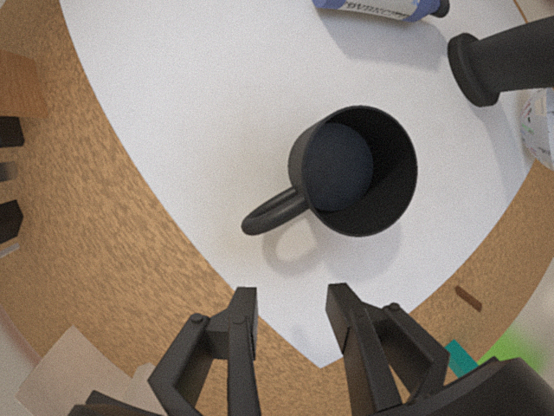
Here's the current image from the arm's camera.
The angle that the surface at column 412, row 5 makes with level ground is 67°.
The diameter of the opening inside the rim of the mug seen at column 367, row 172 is 0.07 m.
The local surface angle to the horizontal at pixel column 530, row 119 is 60°.
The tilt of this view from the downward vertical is 14°.
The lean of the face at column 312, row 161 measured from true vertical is 90°.
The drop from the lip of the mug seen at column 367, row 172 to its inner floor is 0.05 m.
